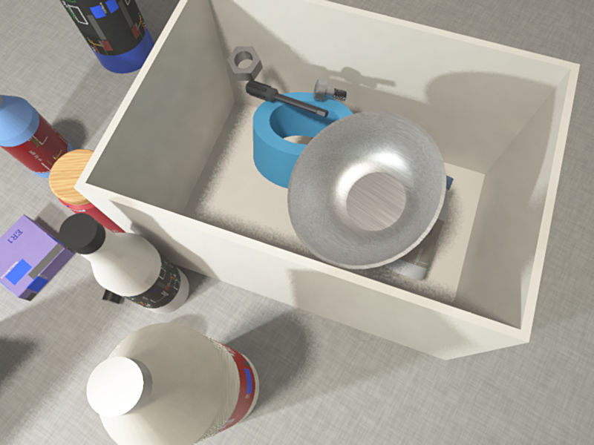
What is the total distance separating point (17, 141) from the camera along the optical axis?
1.801ft

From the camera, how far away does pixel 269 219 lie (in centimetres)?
60.3

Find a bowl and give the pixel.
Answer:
(366,190)

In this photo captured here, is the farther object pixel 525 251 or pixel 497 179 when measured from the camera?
pixel 497 179

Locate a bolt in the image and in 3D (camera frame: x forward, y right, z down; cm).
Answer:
(327, 91), at (49.7, 3.4, -14.3)

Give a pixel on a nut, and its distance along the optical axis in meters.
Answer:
[241, 55], 0.505 meters

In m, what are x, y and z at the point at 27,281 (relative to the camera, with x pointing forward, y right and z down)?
(0.558, -0.329, 0.072)

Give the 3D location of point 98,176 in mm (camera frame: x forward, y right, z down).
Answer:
(403, -175, -40)

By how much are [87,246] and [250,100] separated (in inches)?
14.33

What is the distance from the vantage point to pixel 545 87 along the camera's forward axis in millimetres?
443

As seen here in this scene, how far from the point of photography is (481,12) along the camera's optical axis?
71.4 centimetres

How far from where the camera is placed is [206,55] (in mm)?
533

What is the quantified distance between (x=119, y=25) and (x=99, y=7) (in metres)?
0.039

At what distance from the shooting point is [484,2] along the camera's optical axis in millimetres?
721

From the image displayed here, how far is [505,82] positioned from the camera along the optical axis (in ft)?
1.493

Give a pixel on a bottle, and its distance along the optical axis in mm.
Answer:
(126,264), 416 mm

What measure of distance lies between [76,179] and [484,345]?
44.3 cm

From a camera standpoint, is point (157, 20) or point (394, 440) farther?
point (157, 20)

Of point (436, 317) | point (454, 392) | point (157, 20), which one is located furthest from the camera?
point (157, 20)

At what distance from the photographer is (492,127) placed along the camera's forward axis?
0.523 m

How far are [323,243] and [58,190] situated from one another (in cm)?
29.6
